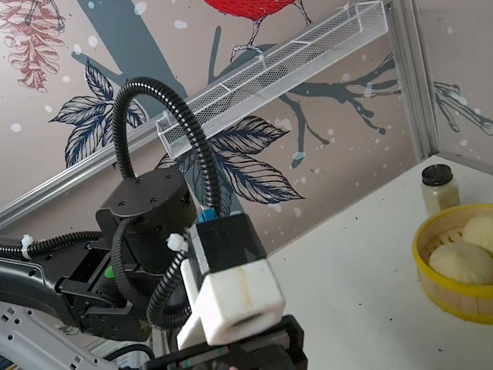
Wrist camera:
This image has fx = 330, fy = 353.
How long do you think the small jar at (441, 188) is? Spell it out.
seven centimetres
